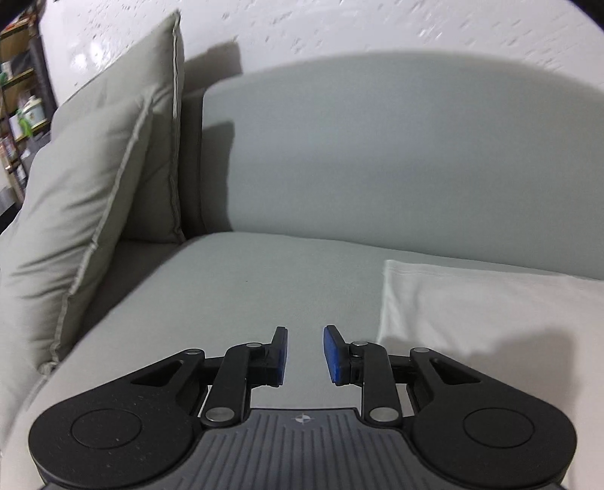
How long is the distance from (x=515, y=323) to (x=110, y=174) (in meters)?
0.511

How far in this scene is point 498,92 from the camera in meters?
0.224

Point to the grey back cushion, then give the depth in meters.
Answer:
[396, 158], 0.314 meters

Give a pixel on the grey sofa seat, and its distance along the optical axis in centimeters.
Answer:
[264,274], 32.5 centimeters

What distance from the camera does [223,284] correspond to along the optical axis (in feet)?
1.067

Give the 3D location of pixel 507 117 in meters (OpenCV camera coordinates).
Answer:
(0.237, -0.175, 0.230)

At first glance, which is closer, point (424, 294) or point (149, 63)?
point (424, 294)

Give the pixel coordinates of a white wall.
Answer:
[339,26]

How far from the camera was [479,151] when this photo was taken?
10.32 inches

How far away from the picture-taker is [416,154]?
0.301 meters

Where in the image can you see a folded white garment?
(483, 301)

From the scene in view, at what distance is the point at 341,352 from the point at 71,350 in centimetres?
38.7

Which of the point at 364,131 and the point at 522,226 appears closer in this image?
the point at 522,226

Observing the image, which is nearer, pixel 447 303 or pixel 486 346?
pixel 486 346

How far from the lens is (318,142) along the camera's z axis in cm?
35.6

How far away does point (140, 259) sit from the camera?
430 millimetres

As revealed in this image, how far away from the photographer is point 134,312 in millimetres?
316

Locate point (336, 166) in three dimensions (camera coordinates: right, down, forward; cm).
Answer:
(4.2, -13.3, 35.4)

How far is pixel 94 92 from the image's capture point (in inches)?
17.78

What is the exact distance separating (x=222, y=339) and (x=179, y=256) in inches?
7.95

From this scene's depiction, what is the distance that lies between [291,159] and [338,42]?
0.807ft
